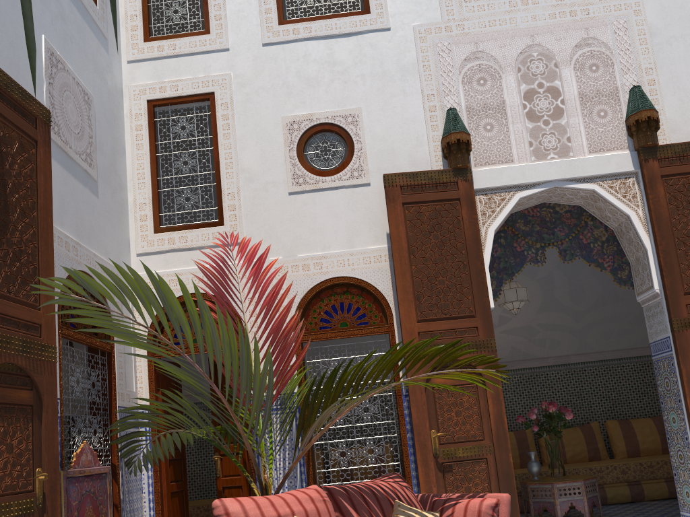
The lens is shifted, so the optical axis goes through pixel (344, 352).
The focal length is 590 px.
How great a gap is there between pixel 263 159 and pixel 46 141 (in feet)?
5.06

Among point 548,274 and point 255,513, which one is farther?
point 548,274

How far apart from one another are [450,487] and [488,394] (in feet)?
1.99

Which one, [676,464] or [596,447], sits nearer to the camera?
[676,464]

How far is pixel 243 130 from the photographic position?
4025 millimetres

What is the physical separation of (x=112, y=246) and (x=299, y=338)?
156 cm

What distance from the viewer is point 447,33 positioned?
13.3ft

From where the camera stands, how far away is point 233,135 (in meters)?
4.02

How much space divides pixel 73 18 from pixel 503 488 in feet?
12.3

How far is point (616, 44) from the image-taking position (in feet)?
13.0

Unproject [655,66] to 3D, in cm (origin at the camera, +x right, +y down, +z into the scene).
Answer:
(207, -190, 393)

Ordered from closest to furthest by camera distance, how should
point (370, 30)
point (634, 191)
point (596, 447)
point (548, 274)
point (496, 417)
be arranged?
point (496, 417), point (634, 191), point (370, 30), point (596, 447), point (548, 274)

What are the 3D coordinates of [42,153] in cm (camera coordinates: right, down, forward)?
(-138, -90, 268)

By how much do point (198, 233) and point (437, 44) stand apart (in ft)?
6.84

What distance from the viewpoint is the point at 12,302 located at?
237 centimetres

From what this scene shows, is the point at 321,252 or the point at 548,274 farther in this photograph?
the point at 548,274

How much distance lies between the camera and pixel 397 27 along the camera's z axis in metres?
4.08

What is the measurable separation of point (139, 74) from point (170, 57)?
0.25 metres

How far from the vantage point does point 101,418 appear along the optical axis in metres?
3.42

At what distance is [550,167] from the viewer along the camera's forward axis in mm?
3855

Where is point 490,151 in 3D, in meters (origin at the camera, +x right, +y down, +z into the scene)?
(0.97, -1.32, 3.90)

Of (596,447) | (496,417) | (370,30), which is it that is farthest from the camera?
(596,447)

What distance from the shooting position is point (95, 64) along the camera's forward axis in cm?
368
